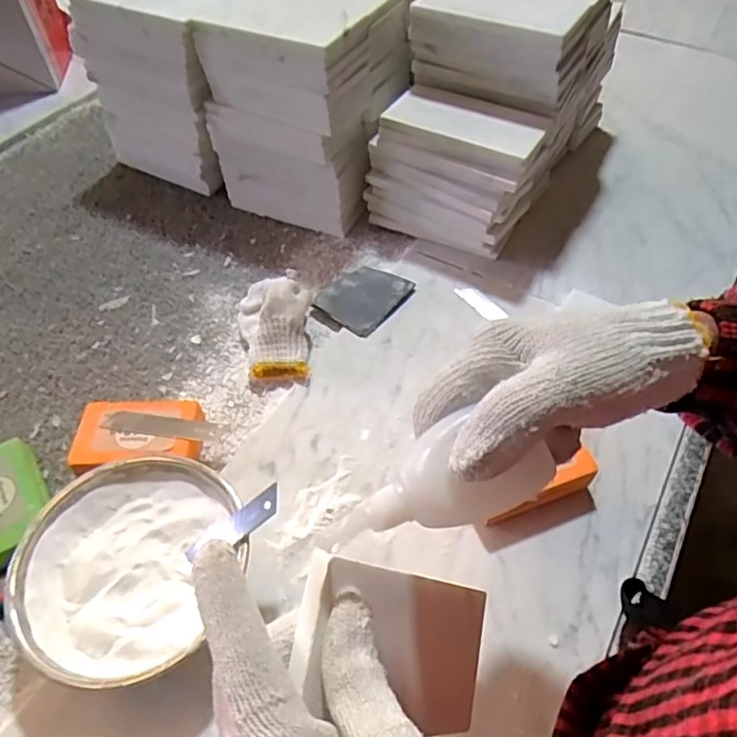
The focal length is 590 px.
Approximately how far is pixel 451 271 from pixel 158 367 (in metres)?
0.312

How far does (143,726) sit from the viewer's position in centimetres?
36.3

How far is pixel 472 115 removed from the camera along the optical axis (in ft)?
1.946

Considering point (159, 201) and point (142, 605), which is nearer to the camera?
point (142, 605)

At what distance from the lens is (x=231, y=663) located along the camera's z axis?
0.209 meters

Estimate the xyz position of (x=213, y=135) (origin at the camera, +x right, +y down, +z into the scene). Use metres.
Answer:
(-0.174, -0.261, 0.664)

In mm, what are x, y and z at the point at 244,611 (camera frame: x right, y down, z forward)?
(-46, 90, 220)

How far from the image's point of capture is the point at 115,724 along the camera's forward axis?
363mm

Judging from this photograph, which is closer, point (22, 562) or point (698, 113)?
point (22, 562)

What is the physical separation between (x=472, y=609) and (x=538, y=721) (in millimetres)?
92

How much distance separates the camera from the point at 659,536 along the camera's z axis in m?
0.445

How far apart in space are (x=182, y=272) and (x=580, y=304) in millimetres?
422

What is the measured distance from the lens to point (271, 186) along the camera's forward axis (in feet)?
2.217

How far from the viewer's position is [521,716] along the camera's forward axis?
1.193 feet

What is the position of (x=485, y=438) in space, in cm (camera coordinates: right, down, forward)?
(4.5, 2.7, 22.9)

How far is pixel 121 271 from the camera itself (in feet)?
2.137

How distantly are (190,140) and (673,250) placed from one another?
552mm

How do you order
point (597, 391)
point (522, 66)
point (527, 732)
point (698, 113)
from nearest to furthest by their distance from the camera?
point (597, 391), point (527, 732), point (522, 66), point (698, 113)

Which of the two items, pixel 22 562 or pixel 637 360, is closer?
pixel 637 360

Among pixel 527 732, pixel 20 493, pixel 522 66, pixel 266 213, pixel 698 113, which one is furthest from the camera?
pixel 698 113

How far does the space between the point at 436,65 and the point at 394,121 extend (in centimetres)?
8.4

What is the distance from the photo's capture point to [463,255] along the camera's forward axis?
632 mm

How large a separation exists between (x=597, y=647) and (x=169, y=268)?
0.542 m
